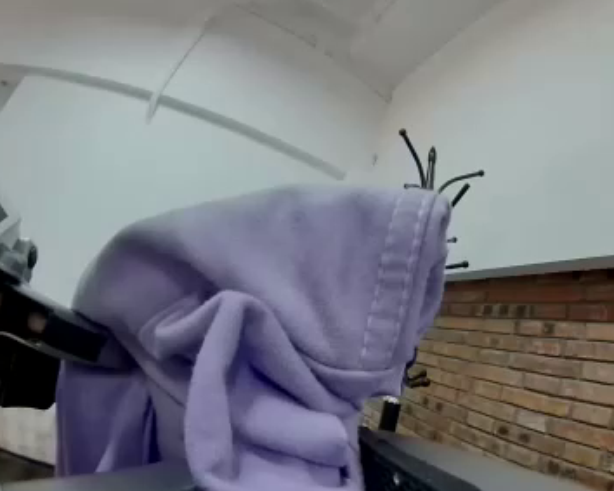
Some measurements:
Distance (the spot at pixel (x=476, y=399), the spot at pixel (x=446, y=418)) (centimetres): 15.0
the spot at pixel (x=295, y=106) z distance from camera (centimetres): 170.2
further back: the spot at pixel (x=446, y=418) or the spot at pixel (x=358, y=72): spot at pixel (x=358, y=72)
